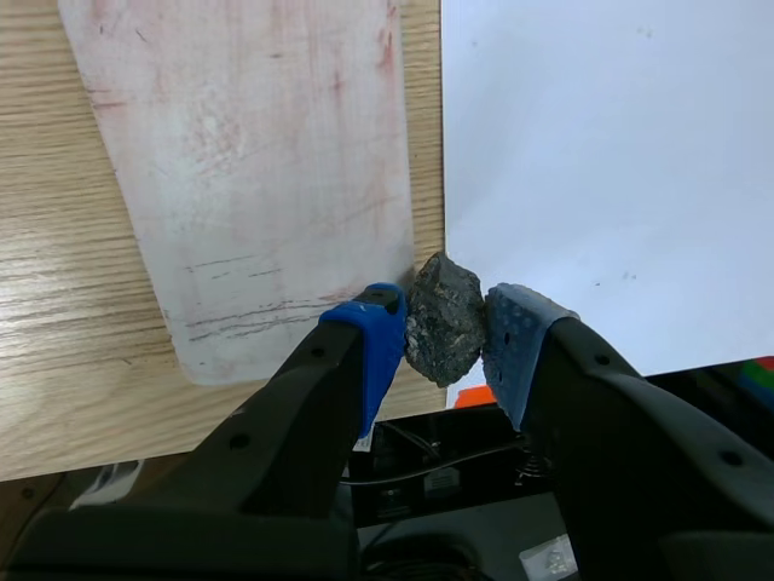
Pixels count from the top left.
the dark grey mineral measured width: 0.02 m
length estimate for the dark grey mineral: 0.04 m
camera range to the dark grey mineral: 0.13 m
